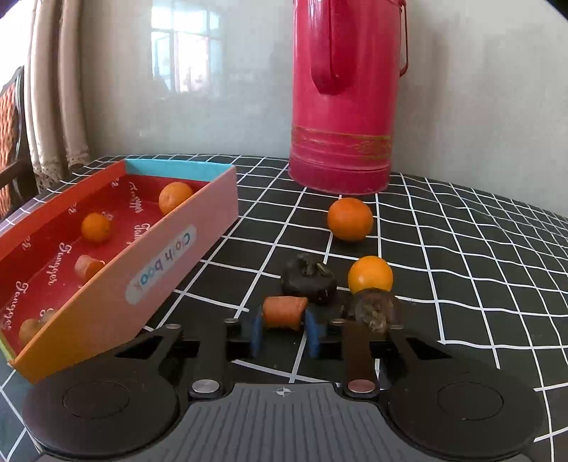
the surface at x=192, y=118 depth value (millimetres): 476
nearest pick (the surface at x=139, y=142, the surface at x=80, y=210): surface at x=80, y=210
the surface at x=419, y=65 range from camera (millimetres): 316
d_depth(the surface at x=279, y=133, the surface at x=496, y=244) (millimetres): 212
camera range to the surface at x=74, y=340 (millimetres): 98
